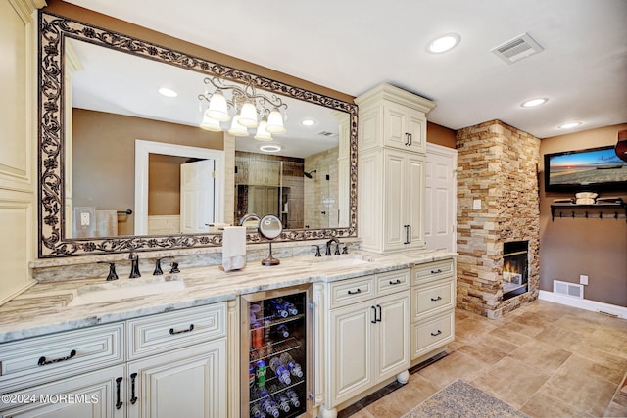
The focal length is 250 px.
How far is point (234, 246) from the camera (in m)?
1.682
